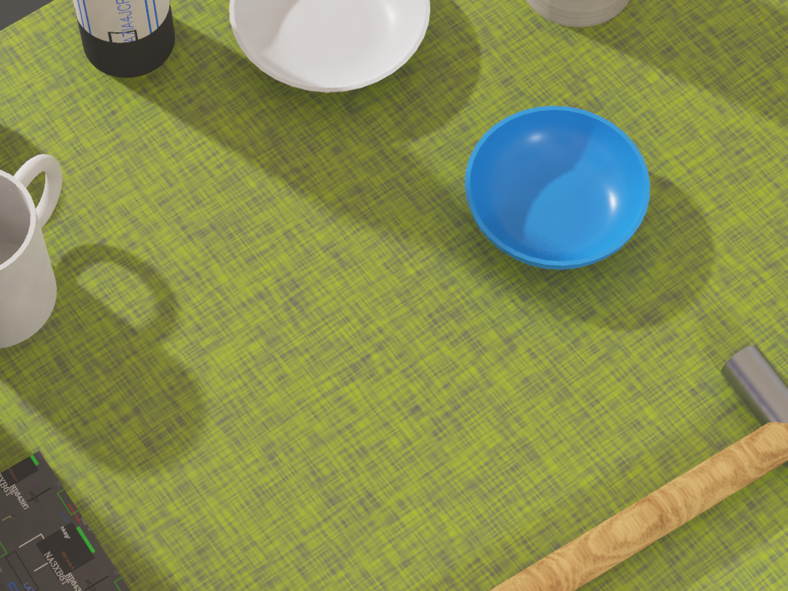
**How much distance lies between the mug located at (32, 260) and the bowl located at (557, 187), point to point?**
Straight line: 33 cm.

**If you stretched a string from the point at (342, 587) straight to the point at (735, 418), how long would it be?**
roughly 25 cm

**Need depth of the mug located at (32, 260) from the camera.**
Looks like 124 cm.

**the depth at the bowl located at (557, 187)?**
134 cm or so.

